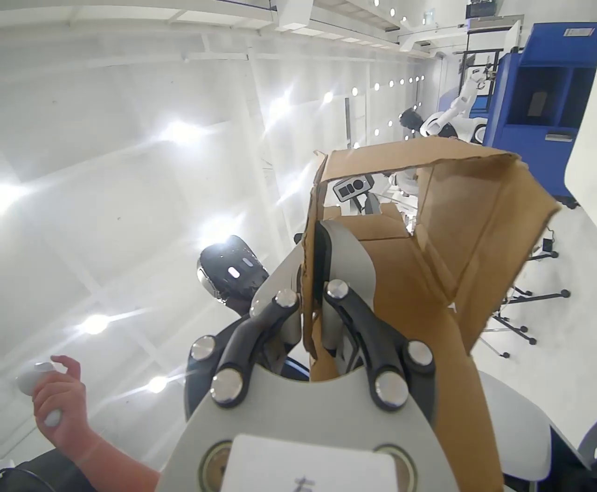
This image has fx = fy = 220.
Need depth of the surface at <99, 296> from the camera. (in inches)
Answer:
112.1 in
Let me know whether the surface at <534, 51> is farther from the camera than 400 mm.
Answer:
Yes
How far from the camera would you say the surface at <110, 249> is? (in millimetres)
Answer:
2883 mm
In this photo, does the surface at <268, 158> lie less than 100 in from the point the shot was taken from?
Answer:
No
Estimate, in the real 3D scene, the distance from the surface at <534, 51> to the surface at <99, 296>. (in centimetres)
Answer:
465.3 cm
